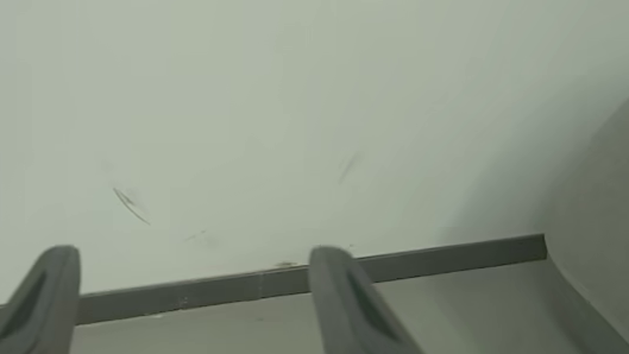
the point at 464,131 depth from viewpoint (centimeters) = 68.7
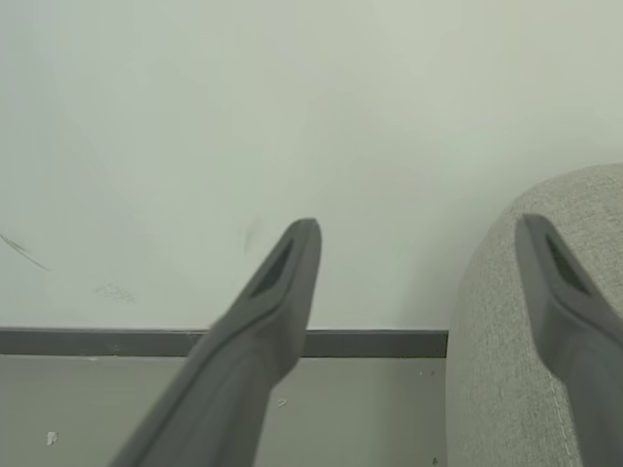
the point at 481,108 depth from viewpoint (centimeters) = 36.6
